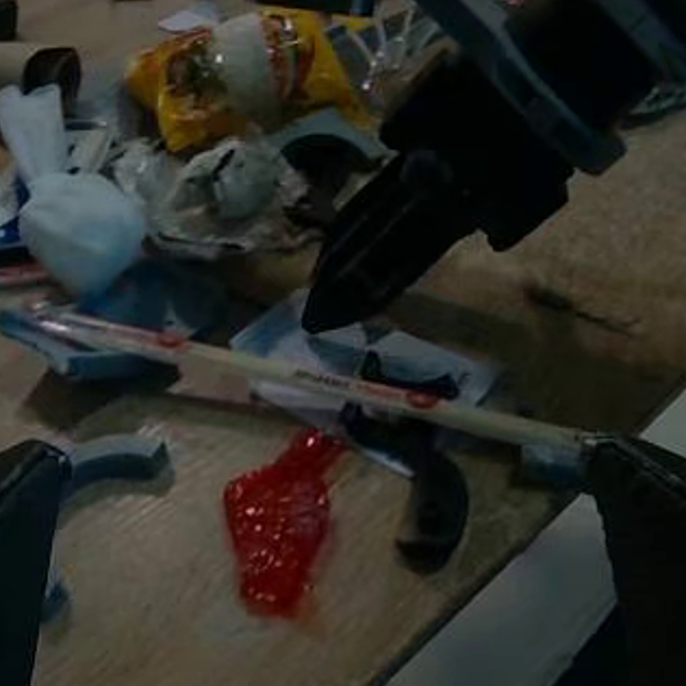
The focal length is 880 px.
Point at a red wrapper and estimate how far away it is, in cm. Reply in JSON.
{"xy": [285, 511], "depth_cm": 27.2}
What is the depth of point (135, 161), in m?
0.406
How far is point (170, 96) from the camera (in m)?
0.425
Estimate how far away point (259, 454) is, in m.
0.294
